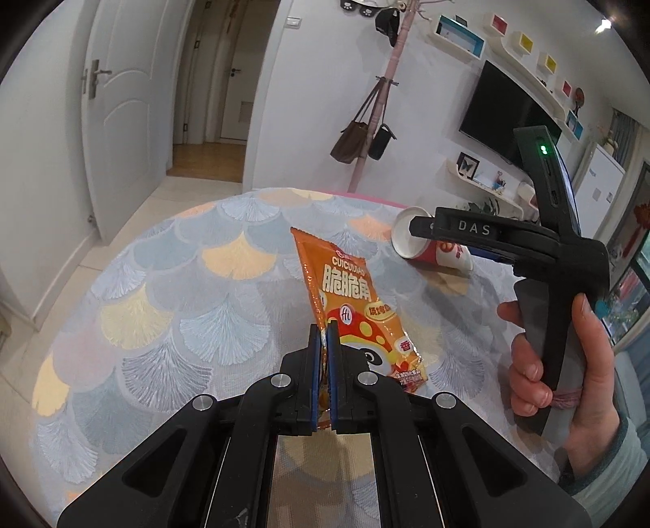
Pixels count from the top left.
Which object, point 168,193 or the orange snack packet at 358,301, has more distance to the camera? Format: JSON Answer: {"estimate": "point 168,193"}
Of point 281,195 and the table at 163,284, is the latter farther from the camera? Format: JSON Answer: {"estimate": false}
Estimate depth: point 279,427. Measure in millimetres. Format: JSON Answer: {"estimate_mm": 66}
Report the point-to-point distance between the orange snack packet at 358,301 and the table at 163,284. Measure in millimetres. Format: JSON Answer: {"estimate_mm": 138}
How distant is point 284,410 from point 279,427 (millimetres)? Format: JSON Answer: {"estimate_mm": 6}
Give me the depth of point 280,306. Measure in millimetres. Format: JSON Answer: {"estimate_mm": 168}
